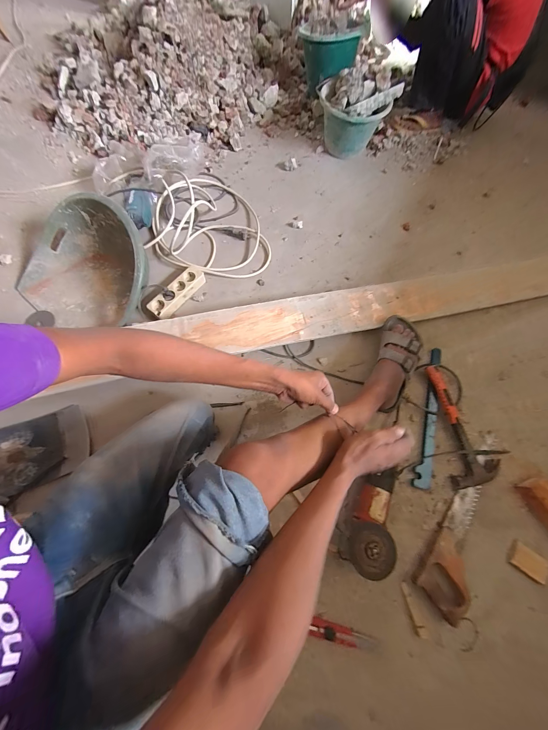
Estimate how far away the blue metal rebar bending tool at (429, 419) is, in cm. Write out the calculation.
Edge pixels: (441, 351), (420, 490)
Physical size parallel to the image plane ≈ 38.1 cm
Size in pixels = √((441 − 420)² + (490 − 351)²) = 141 px
Focal length ≈ 260 px
Distance from the camera = focal length × physical size / size in pixels = 260 × 38.1 / 141 = 70.3 cm
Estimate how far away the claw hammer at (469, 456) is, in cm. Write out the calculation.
Edge pixels: (433, 365), (464, 489)
Physical size parallel to the image plane ≈ 33.8 cm
Size in pixels = √((464 − 433)² + (489 − 365)²) = 128 px
Distance from the camera = focal length × physical size / size in pixels = 260 × 33.8 / 128 = 68.7 cm
